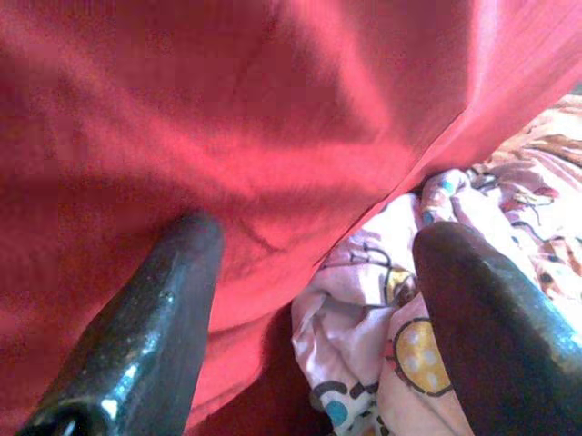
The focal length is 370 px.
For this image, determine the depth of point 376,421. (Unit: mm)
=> 375
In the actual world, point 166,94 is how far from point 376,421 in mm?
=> 399
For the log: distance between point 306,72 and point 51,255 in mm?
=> 77
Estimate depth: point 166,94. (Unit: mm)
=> 77
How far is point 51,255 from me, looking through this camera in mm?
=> 89
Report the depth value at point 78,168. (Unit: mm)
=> 76
